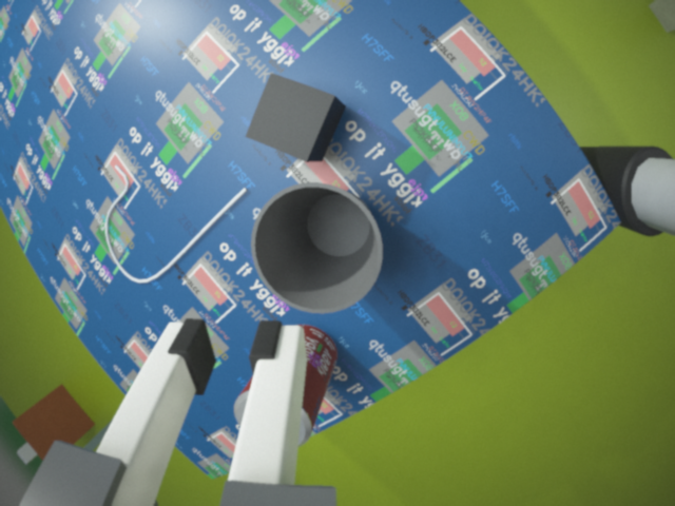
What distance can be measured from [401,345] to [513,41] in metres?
1.179

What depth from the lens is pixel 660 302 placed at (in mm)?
1079

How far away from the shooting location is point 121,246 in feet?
1.251

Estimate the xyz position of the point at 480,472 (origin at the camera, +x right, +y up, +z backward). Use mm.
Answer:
(735, -1131, -1459)

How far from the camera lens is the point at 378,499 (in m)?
1.620

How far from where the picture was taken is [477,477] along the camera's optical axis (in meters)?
1.470

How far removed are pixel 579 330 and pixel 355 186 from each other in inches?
53.89

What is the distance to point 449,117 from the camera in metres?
0.282

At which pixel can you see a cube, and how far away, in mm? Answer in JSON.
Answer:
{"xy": [295, 118], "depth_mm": 253}

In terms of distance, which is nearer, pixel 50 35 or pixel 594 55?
pixel 50 35

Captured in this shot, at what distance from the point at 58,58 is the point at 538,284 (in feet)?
2.189

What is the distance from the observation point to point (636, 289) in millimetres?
1094

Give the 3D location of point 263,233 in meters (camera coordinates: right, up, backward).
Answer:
(-0.054, 0.014, -0.250)

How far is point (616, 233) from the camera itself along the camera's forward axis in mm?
1064

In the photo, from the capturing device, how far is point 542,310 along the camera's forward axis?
1.199 m

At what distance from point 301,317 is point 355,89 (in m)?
0.231

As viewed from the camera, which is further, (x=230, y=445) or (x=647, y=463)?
(x=647, y=463)

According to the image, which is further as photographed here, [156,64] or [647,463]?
[647,463]

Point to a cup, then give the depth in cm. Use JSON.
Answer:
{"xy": [316, 247], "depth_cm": 33.1}
